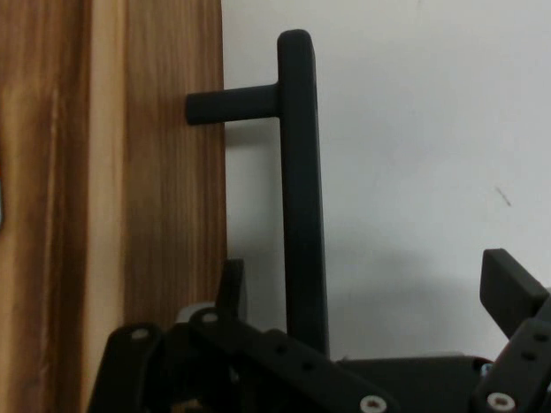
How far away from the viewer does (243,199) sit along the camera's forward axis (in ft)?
0.918

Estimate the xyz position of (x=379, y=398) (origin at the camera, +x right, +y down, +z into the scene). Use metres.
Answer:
(0.018, 0.034, 0.094)

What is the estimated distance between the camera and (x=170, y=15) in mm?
214

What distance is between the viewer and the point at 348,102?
0.275 metres

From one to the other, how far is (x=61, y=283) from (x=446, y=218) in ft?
0.565

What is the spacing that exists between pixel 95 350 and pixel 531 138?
207mm

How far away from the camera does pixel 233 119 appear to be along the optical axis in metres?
0.231

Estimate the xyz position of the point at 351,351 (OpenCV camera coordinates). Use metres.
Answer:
(0.036, 0.068, 0.251)

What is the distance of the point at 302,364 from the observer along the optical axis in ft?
0.353

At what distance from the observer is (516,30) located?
26.0 cm

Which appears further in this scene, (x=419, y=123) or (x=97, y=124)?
(x=419, y=123)

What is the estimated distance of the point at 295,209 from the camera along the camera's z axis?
0.208 metres

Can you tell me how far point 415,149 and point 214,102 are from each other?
101 millimetres

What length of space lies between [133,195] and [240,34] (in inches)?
6.26

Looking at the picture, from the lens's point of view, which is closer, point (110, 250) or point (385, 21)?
point (110, 250)

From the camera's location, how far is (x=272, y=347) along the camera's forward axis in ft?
0.375

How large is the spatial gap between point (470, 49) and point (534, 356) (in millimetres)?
195

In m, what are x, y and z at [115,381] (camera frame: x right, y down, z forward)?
(-0.032, 0.036, 0.109)

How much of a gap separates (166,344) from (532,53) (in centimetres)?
22.0

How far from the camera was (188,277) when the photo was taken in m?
0.216
